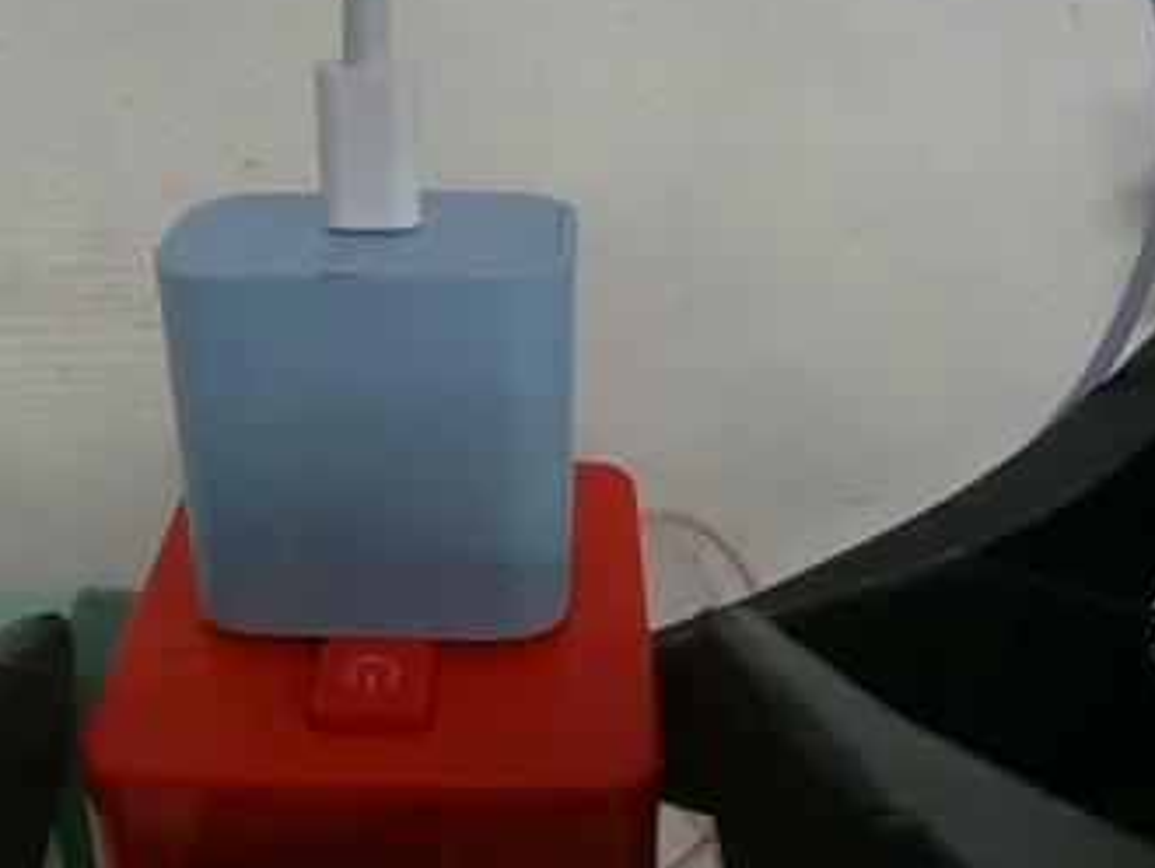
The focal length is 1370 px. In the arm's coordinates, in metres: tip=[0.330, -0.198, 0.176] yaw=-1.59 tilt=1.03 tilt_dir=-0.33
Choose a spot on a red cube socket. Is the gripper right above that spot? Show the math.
Red cube socket: at (477, 782)
Going straight down, the gripper lands at: (388, 632)
Offset right in the picture ≈ 0.002 m
Offset up in the picture ≈ -0.014 m
Picture right, in the arm's axes = (cos(yaw), sin(yaw)) = (cos(-1.59), sin(-1.59)) = (-0.019, -1.000)
Picture up, in the arm's axes = (-sin(yaw), cos(yaw)) = (1.000, -0.019)
Move = offset right × picture right + offset up × picture up = 0.002 × (-0.019, -1.000) + (-0.014) × (1.000, -0.019) = (-0.014, -0.002) m
Goal = tip + move = (0.330, -0.198) + (-0.014, -0.002) = (0.316, -0.200) m
Distance to move = √((-0.014)² + (-0.002)²) = 0.014 m
Lined up (within 0.02 m)? 0.014 < 0.02, so yes
